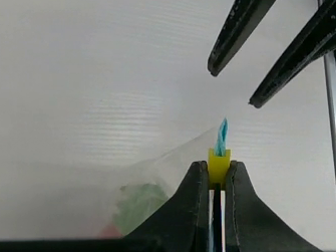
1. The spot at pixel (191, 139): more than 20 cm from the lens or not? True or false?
True
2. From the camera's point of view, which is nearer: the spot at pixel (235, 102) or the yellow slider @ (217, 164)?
The yellow slider @ (217, 164)
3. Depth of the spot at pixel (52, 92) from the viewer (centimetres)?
33.4 cm
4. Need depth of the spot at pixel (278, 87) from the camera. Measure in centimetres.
13.6 cm
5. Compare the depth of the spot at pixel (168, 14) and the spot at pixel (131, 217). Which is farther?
The spot at pixel (168, 14)
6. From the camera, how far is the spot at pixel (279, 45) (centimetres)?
39.6 cm
